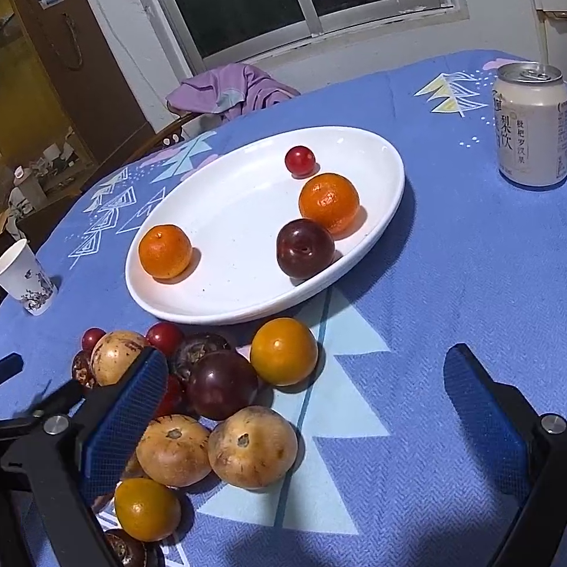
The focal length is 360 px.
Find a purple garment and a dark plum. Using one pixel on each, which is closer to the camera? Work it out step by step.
Purple garment: pixel (234, 89), depth ≈ 105.6 cm
Dark plum: pixel (305, 248), depth ≈ 22.9 cm
Comparison: 22.9 < 105.6
Closer to the camera: dark plum
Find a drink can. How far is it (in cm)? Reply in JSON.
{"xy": [533, 124], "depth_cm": 21.3}
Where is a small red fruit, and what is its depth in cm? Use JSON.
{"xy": [300, 160], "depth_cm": 35.1}
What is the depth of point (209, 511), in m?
0.153
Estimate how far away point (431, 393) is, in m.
0.169
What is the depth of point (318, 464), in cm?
16.0
